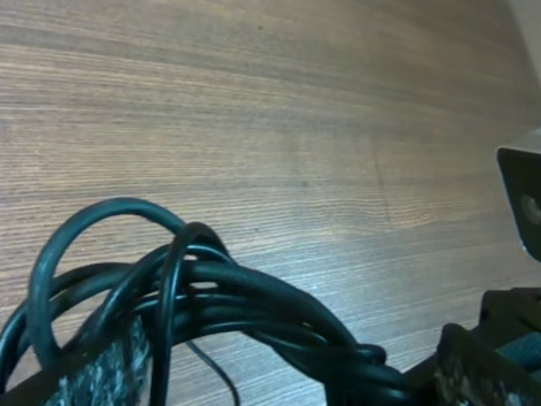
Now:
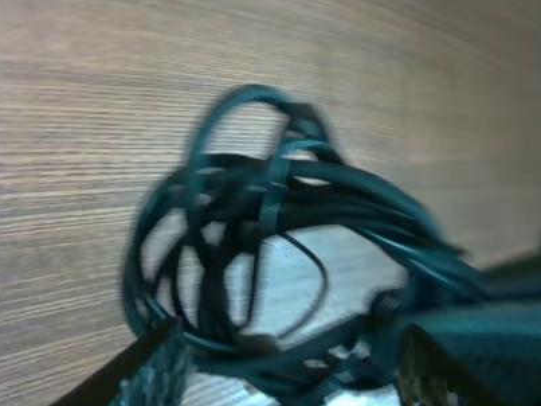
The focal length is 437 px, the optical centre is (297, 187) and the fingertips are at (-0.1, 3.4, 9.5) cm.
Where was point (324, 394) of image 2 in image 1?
out of view
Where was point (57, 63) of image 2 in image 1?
[30, 185]
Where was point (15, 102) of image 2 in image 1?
out of view
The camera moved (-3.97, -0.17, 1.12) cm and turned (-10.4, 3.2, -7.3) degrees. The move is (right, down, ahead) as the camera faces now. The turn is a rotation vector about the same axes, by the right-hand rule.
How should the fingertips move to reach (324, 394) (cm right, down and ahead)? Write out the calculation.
Same point in image 1: out of view, so can't triangulate
Depth ~ 14.1 cm
Right of the camera = (x - centre x) * depth / focal length = (324 - 297) * 14.1 / 437 = 0.9 cm
Down from the camera = (y - centre y) * depth / focal length = (394 - 187) * 14.1 / 437 = 6.7 cm
Offset = (right, down, depth) - fingertips = (0.9, 6.7, 14.1) - (-0.1, 3.4, 9.5) = (1.0, 3.3, 4.6) cm
If I closed now, would that point be between the fingertips? no
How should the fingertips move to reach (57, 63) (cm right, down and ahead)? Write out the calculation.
Same point in image 1: (30, 185)
Lens distortion: small
Corrected for the turn = (30, 185) rotated by (10.4, -3.2, 7.3) degrees = (-4, 65)
Parallax in x = -4 - 57 = -61 px
Pixels from centre = -4 - 297 = -301 px
Depth = (focal length * move right - pixels from centre * move ahead) / parallax = (437 * (-3.97) - (-301) * 1.12) / (-61) = (-1734.89 - (-337.12)) / (-61) = -1397.77 / (-61) = 22.9 cm
Right of the camera ~ -12.8 cm
Down from the camera ~ -6.5 cm
Offset = (right, down, depth) - fingertips = (-12.8, -6.5, 22.9) - (-0.1, 3.4, 9.5) = (-12.7, -9.9, 13.4) cm
If I closed now, would that point be between the fingertips? no
